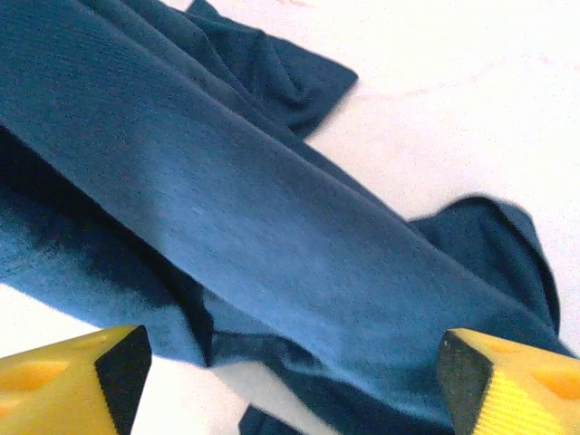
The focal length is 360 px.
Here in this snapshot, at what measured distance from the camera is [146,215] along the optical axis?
0.09 metres

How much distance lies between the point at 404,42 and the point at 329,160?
0.13 m

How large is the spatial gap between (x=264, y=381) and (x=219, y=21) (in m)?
0.28

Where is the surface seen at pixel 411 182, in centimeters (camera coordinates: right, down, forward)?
(8.9, -2.5, 25.6)

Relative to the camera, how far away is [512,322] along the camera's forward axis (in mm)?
109

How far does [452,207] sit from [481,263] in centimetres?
4.0

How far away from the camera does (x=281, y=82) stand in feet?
0.88

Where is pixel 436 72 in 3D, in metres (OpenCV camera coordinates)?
(0.117, -0.115, 0.280)

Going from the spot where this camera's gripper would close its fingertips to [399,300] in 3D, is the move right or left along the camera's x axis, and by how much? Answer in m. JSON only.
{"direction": "right", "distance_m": 0.031}

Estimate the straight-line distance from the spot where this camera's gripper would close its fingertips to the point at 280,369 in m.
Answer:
0.12

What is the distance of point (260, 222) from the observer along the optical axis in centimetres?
9.2

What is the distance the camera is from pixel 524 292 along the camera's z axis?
21.3 cm

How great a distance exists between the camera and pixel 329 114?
0.28 metres

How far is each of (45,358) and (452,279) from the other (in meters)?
0.10

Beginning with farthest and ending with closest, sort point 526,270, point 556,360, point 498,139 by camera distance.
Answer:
1. point 498,139
2. point 526,270
3. point 556,360

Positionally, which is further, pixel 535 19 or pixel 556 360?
pixel 535 19

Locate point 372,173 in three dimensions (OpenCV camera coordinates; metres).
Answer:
(0.062, -0.032, 0.260)

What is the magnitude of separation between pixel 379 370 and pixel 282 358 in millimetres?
92

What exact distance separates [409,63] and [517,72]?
82 mm

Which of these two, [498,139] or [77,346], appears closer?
[77,346]

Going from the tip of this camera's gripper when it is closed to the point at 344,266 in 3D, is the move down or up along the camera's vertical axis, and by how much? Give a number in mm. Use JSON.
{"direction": "up", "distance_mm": 20}

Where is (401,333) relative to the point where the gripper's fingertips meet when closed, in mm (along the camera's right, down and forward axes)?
(33, 2, 14)

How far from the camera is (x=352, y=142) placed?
26.9 cm

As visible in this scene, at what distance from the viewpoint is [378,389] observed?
0.12 metres

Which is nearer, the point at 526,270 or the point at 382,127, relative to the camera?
the point at 526,270

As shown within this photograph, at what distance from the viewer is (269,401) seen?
8.14 inches

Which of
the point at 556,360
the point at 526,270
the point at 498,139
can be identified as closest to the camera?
the point at 556,360
